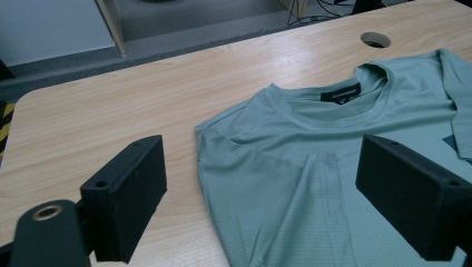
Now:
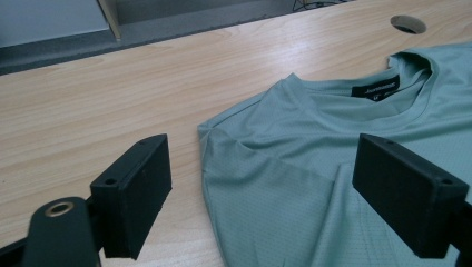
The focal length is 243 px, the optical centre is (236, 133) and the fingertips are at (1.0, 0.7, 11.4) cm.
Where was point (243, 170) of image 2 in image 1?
[230, 160]
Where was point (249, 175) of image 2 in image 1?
[235, 163]
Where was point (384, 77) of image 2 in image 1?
[347, 84]
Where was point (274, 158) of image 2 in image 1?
[255, 150]
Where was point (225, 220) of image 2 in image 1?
[215, 197]
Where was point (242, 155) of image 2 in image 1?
[229, 148]
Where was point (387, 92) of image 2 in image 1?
[352, 97]
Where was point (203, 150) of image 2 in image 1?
[198, 145]
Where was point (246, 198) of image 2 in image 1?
[232, 181]
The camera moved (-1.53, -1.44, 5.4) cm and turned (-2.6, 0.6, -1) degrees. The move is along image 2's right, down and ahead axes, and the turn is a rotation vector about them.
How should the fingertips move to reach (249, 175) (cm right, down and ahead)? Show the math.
Match in image 1: (235, 163)
Lens distortion: small
Corrected for the turn = (235, 163) rotated by (2.6, -0.6, 1) degrees = (232, 152)
Shift in y = 152 − 175 = -23 px
Pixels from centre = 152 − 133 = 19 px
Depth = (focal length × move down − pixels from centre × move ahead) / shift = (243 × (-1.44) − 19 × 5.4) / (-23) = (-349.92 − 102.6) / (-23) = -452.52 / (-23) = 19.7 cm
Right of the camera = (x − centre x) × depth / focal length = (249 − 236) × 19.7 / 243 = 1.1 cm
Down from the camera = (y − centre y) × depth / focal length = (175 − 133) × 19.7 / 243 = 3.4 cm
Offset = (right, down, depth) − fingertips = (1.1, 3.4, 19.7) − (1.0, 0.7, 11.4) = (0.1, 2.7, 8.3) cm
Between the fingers? no
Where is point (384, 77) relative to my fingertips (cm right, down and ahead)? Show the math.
Match in image 1: (347, 84)
Lens distortion: small
Corrected for the turn = (347, 84) rotated by (2.6, -0.6, 1) degrees = (346, 75)
Shift in x = 346 − 384 = -38 px
Pixels from centre = 346 − 236 = 110 px
Depth = (focal length × move right − pixels from centre × move ahead) / shift = (243 × (-1.53) − 110 × 5.4) / (-38) = (-371.79 − 594) / (-38) = -965.79 / (-38) = 25.4 cm
Right of the camera ≈ 15.7 cm
Down from the camera ≈ -6.0 cm
Offset = (right, down, depth) − fingertips = (15.7, -6.0, 25.4) − (1.0, 0.7, 11.4) = (14.7, -6.7, 14.0) cm
Between the fingers? no
